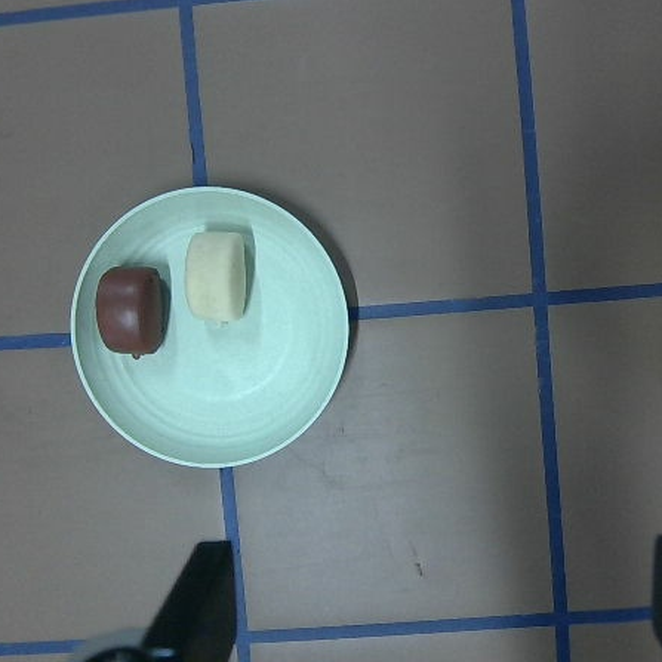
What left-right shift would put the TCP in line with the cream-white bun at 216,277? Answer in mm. 128 mm to the left.
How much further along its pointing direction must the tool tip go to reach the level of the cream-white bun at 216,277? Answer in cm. Looks like 31.4 cm.
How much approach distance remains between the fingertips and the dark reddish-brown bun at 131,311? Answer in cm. Approx. 31.8 cm.
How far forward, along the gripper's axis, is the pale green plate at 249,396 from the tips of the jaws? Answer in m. 0.349 m along the approach axis.
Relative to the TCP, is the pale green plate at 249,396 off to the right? No.
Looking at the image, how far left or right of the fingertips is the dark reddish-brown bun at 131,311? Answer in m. Should be 0.189 m to the left.
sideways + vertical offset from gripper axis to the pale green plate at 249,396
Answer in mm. It's 115 mm to the left and 45 mm down in the gripper's frame.
